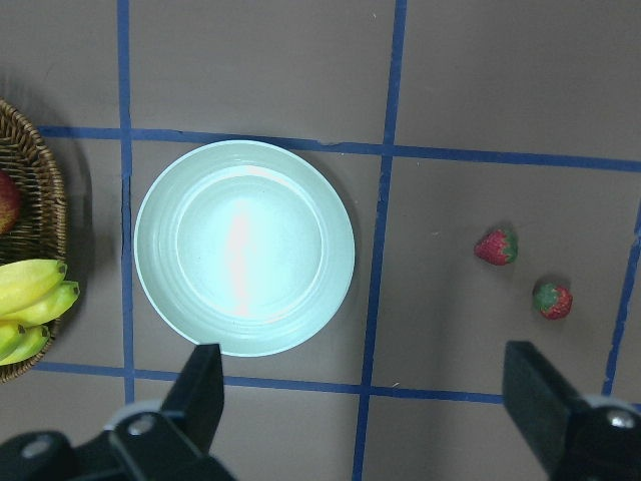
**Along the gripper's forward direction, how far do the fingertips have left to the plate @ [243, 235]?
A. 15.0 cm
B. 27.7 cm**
B.

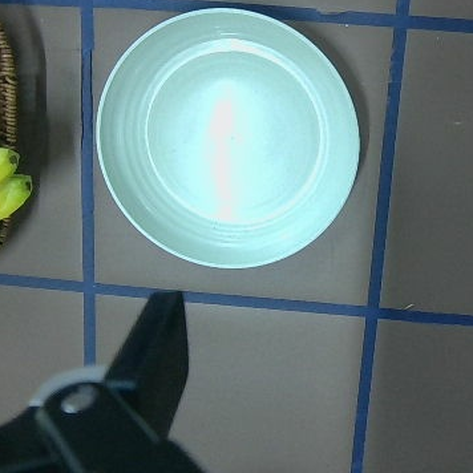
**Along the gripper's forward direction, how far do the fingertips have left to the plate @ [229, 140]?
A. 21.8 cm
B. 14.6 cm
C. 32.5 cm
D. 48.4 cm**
C.

